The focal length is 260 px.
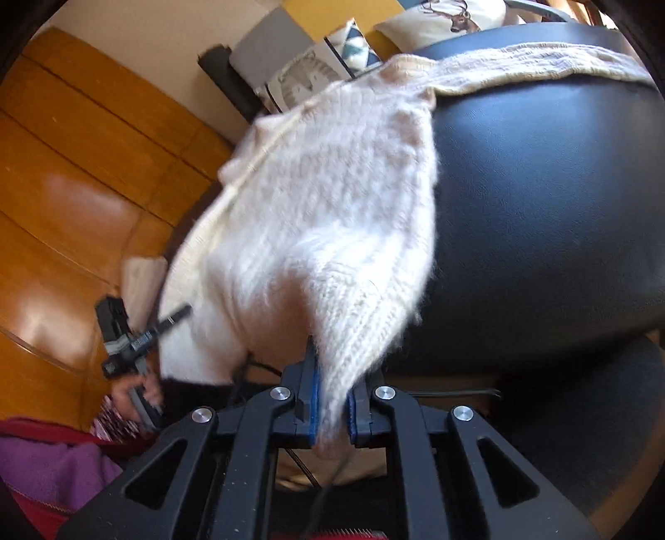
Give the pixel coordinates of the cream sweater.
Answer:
(316, 216)

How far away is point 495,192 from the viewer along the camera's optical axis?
0.472 ft

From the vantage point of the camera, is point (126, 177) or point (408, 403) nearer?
point (408, 403)

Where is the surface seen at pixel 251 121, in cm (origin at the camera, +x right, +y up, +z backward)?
(-40.6, 79.7, -110.3)

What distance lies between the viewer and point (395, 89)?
27.2 cm

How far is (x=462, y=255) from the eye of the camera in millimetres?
144

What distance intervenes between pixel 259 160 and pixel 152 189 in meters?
0.992

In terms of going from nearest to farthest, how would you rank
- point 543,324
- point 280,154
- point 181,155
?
point 543,324, point 280,154, point 181,155

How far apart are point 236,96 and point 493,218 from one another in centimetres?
135.2

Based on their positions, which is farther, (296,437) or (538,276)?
(538,276)

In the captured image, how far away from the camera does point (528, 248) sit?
0.114m

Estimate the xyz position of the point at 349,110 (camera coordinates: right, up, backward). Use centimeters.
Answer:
(2.9, 23.5, -30.9)

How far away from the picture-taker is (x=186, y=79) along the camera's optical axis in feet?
3.270

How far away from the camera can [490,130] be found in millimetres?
165

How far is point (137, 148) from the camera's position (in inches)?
36.50

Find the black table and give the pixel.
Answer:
[561, 199]

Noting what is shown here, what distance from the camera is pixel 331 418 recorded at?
8.0cm

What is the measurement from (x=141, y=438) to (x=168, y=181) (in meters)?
1.263

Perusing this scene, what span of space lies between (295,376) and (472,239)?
0.434 feet
